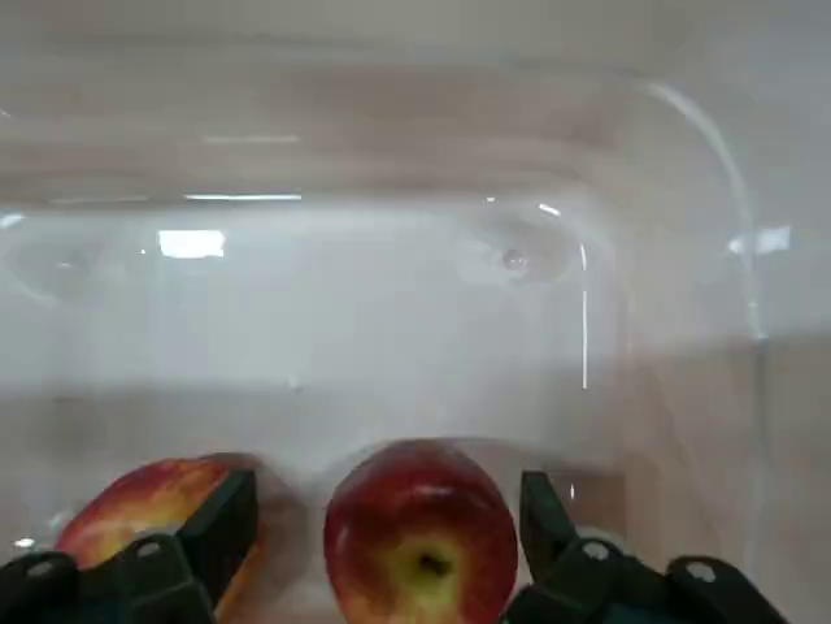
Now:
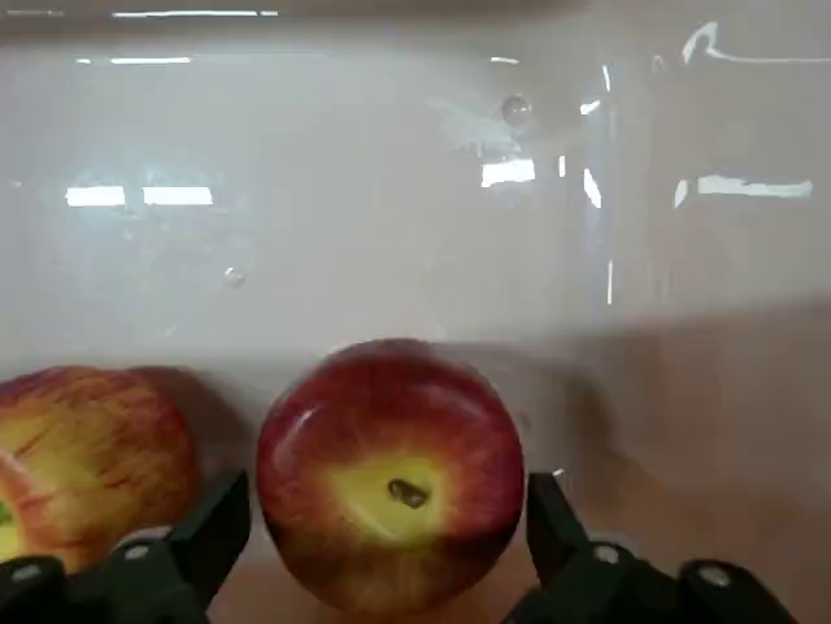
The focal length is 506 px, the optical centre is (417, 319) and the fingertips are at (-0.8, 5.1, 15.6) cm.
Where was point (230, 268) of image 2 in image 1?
[292, 381]
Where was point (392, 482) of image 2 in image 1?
[424, 559]
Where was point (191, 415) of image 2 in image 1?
[259, 492]
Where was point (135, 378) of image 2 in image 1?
[221, 468]
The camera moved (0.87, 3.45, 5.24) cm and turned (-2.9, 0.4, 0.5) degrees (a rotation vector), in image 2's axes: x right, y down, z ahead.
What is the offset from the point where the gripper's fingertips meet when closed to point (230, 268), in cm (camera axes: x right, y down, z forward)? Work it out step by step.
In image 1: (292, 381)
Lens distortion: small
Corrected for the turn = (292, 381) rotated by (2.9, -0.4, -0.5) degrees = (289, 356)
Shift in y = 356 - 268 = 88 px
Pixels from centre = 356 - 319 = 37 px
Depth = (focal length × move down - pixels from centre × move ahead) / shift = (506 × 3.45 - 37 × 5.24) / 88 = (1745.7 - 193.88) / 88 = 1551.82 / 88 = 17.6 cm
Right of the camera = (x - centre x) × depth / focal length = (230 - 417) × 17.6 / 506 = -6.5 cm
Down from the camera = (y - centre y) × depth / focal length = (268 - 319) × 17.6 / 506 = -1.8 cm
From the fingertips = (right, down, depth) - fingertips = (-6.5, -1.8, 17.6) - (-0.8, 5.1, 15.6) = (-5.7, -6.9, 2.0) cm
Between the fingers? no
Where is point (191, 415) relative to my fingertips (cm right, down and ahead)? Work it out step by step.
In image 1: (259, 492)
Lens distortion: small
Corrected for the turn = (259, 492) rotated by (2.9, -0.4, -0.5) degrees = (259, 466)
Shift in x = 259 - 191 = 68 px
Pixels from centre = 259 - 417 = -158 px
Depth = (focal length × move right - pixels from centre × move ahead) / shift = (506 × 0.87 - (-158) × 5.24) / 68 = (440.22 - (-827.92)) / 68 = 1268.14 / 68 = 18.6 cm
Right of the camera = (x - centre x) × depth / focal length = (191 - 417) × 18.6 / 506 = -8.3 cm
Down from the camera = (y - centre y) × depth / focal length = (415 - 319) × 18.6 / 506 = 3.5 cm
From the fingertips = (right, down, depth) - fingertips = (-8.3, 3.5, 18.6) - (-0.8, 5.1, 15.6) = (-7.5, -1.6, 3.0) cm
Between the fingers? no
